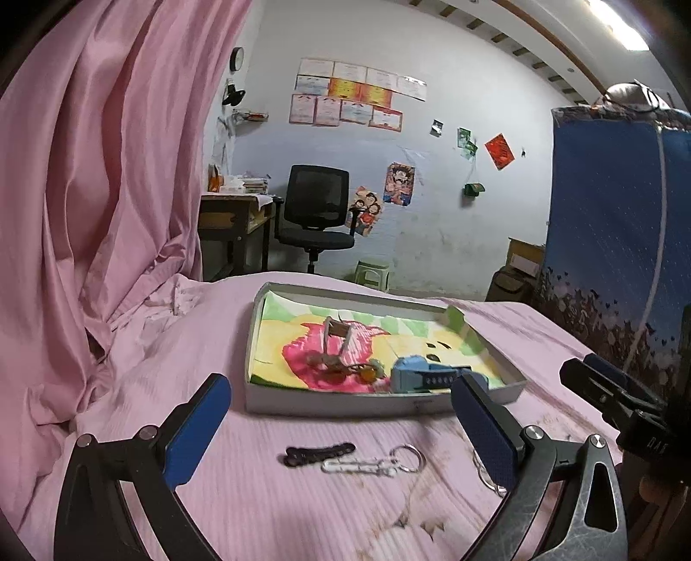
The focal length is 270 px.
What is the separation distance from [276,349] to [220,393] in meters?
0.215

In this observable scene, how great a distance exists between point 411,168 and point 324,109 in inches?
35.51

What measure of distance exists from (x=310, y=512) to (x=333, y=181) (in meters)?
2.024

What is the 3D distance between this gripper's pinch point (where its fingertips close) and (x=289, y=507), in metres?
0.099

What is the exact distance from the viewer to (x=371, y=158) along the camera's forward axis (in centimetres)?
199.2

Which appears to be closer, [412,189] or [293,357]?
[293,357]

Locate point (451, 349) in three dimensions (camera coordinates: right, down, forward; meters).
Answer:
(0.180, 0.080, 0.406)

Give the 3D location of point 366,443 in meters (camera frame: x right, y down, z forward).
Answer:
(0.021, 0.120, 0.200)

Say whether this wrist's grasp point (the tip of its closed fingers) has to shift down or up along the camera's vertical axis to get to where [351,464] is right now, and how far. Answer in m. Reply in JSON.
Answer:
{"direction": "down", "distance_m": 0.089}

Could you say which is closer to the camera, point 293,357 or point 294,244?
point 293,357

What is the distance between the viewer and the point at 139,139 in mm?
471

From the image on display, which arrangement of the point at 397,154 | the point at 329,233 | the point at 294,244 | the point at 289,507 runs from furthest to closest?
1. the point at 397,154
2. the point at 329,233
3. the point at 294,244
4. the point at 289,507

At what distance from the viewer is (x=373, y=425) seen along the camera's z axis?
0.225 meters

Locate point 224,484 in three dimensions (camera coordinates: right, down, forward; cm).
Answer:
(-7.6, 12.0, 13.1)

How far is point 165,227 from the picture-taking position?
27.28 inches

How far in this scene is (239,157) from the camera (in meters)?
1.798

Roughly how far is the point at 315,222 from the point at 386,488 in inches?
76.52

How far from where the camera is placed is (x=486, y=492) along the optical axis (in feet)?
0.499

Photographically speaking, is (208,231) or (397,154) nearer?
(208,231)

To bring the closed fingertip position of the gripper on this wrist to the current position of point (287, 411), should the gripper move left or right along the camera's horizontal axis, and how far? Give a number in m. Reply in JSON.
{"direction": "left", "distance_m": 0.046}

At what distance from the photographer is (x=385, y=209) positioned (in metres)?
2.174

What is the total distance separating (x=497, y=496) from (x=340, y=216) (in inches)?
76.94

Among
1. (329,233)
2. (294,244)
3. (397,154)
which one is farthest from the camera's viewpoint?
(397,154)

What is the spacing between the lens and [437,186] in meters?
2.158

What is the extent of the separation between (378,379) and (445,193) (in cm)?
236.8

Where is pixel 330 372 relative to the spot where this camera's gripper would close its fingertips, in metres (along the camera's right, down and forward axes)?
(-0.012, 0.046, 0.161)

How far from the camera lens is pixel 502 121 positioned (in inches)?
77.49
